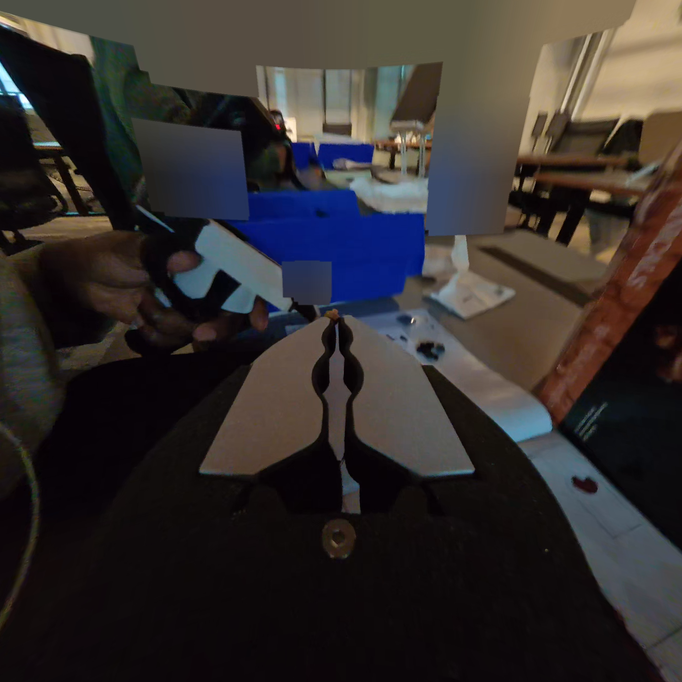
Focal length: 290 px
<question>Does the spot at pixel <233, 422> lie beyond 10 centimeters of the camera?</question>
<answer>nope</answer>
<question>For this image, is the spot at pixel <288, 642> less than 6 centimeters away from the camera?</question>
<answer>yep</answer>
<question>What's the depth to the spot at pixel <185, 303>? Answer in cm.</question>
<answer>The spot at pixel <185, 303> sits about 16.7 centimeters away.</answer>
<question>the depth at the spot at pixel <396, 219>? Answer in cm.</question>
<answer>Approximately 30.8 centimeters.</answer>
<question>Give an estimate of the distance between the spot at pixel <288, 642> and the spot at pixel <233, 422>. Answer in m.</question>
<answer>Approximately 0.046 meters.</answer>
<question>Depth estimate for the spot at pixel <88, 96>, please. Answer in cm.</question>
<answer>About 74.4 centimeters.</answer>
